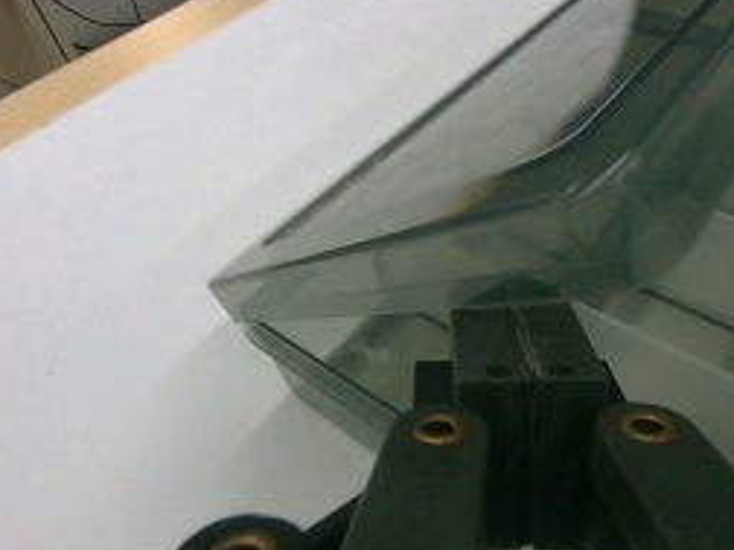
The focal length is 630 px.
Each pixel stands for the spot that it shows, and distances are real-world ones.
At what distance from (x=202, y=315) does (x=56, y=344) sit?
4.9 cm

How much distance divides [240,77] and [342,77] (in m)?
0.055

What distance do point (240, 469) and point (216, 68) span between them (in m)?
0.238

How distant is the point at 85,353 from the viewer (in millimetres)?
223

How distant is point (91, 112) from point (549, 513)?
32.2 cm

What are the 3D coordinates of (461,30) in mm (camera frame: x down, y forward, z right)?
(-132, 339, 52)

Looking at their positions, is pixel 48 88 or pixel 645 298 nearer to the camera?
pixel 645 298

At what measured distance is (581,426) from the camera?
7.5cm

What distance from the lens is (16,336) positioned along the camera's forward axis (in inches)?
9.23

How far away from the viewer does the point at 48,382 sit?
21.7 centimetres

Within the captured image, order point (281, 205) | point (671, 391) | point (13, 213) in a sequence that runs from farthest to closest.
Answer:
point (13, 213) > point (281, 205) > point (671, 391)

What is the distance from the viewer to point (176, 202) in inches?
10.74

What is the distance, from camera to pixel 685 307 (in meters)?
0.187

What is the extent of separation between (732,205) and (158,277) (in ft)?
0.677

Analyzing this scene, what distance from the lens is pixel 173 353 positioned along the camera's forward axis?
0.216 m

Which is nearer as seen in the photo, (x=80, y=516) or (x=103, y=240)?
(x=80, y=516)

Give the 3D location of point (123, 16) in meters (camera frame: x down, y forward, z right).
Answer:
(-0.733, 1.893, -0.677)

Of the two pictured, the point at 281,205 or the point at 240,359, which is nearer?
the point at 240,359

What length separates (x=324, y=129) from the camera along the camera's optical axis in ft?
0.961

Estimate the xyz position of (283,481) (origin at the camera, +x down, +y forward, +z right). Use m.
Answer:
(0.057, 0.177, -0.022)

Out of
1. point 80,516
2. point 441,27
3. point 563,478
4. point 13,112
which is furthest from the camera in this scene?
point 13,112

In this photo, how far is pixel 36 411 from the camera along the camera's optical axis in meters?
0.210

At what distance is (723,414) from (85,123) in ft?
1.015
